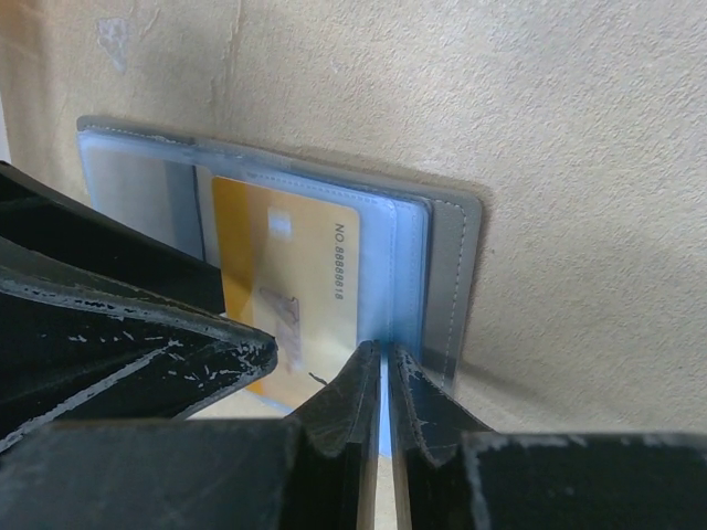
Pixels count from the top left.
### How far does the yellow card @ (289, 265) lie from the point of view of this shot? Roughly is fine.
around 16 centimetres

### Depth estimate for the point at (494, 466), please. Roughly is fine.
around 3 centimetres

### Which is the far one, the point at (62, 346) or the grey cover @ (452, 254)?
the grey cover @ (452, 254)

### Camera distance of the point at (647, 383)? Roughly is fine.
around 12 centimetres

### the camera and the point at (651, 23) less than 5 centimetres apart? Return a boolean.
false

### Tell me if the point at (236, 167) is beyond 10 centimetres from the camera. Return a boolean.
true

